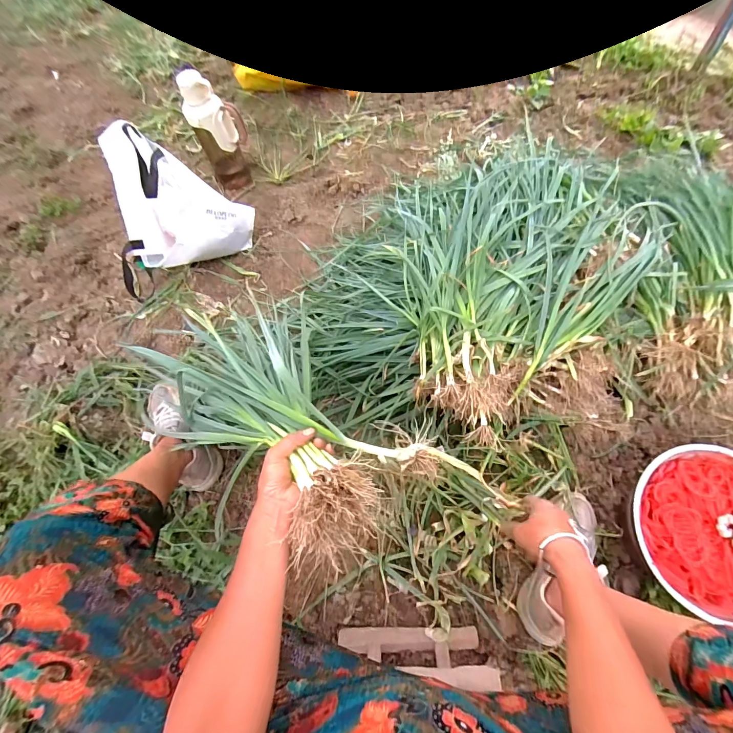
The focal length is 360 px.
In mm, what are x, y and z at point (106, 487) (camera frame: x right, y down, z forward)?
(-344, 159, 470)

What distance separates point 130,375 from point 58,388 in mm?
159

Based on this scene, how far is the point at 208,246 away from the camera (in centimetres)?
89.4

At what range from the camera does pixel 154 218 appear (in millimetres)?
908

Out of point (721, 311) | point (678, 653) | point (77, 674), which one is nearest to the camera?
point (77, 674)

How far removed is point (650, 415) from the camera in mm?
767

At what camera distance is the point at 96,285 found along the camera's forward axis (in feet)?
3.259

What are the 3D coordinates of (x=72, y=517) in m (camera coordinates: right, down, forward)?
(-0.310, 0.160, 0.375)

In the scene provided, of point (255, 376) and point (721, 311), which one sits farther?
point (721, 311)

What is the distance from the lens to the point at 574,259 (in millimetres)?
681

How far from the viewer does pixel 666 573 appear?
54.6 centimetres

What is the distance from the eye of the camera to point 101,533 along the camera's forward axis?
377mm

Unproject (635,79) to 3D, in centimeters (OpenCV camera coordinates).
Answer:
(101.8, -108.7, 134.5)

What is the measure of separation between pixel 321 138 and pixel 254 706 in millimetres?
1423

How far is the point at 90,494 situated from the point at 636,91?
1.984m

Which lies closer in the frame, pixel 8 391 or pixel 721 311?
pixel 721 311

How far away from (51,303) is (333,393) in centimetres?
83.4

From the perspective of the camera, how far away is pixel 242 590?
0.378m

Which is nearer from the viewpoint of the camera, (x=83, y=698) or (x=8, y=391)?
(x=83, y=698)

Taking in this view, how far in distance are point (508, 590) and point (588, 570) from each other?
1.013 ft

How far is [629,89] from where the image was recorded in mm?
1321

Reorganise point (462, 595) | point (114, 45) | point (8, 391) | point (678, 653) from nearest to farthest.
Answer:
point (678, 653) → point (462, 595) → point (8, 391) → point (114, 45)

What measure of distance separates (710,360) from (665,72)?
131.9 cm
